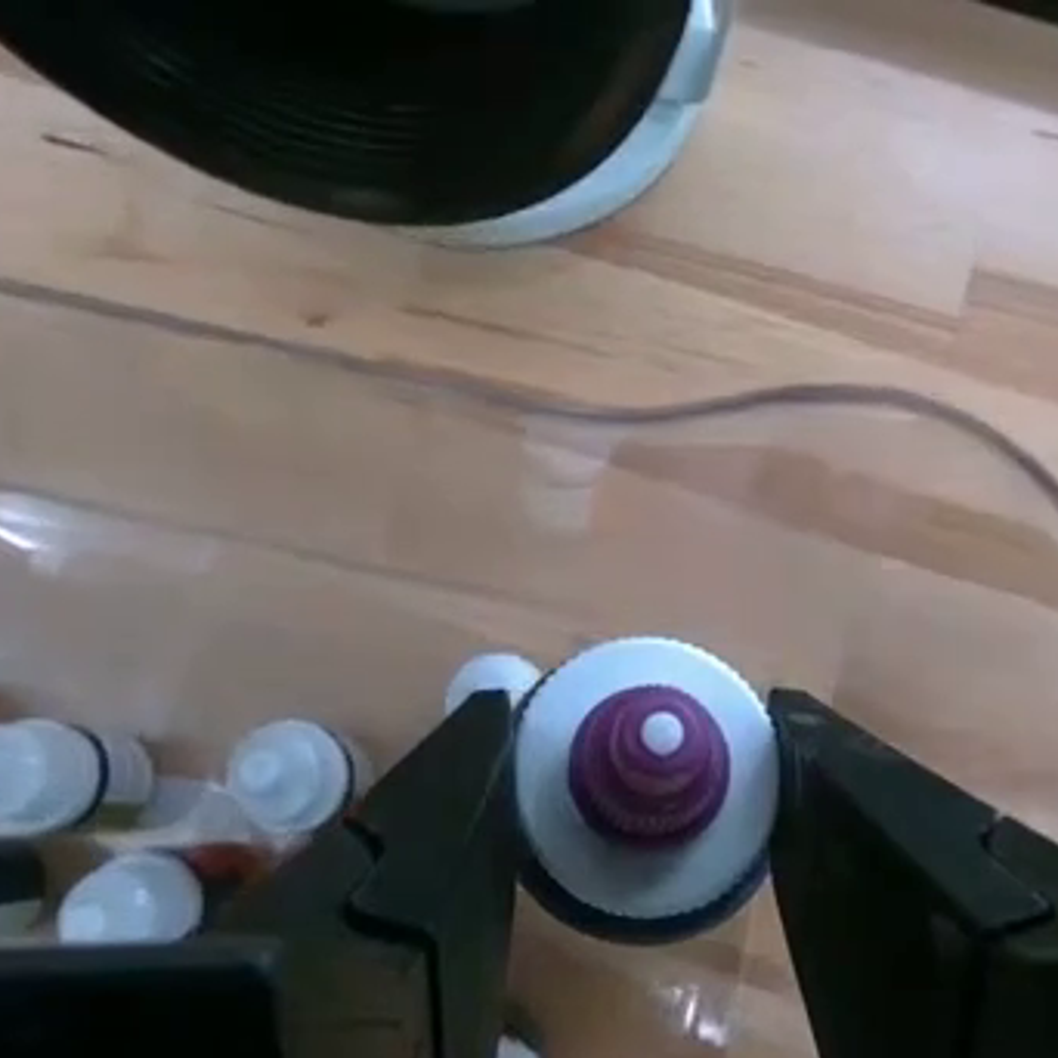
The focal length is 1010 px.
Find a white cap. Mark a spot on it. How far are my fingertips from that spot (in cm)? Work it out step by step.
Where the fingertips would meet: pixel (649, 731), depth: about 10.9 cm
White cap: pixel (134, 901), depth: about 14.9 cm
Forward = object depth - fingertip depth = 14.9 - 10.9 = 4.0 cm
Right of the fingertips: about -7.3 cm
Down from the fingertips: about 3.2 cm
Distance = sqrt(forward^2 + right^2 + down^2) = sqrt(4.0^2 + (-7.3)^2 + 3.2^2) = 8.9 cm
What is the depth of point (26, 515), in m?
0.208
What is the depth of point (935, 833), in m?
0.072
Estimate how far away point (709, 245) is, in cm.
22.7
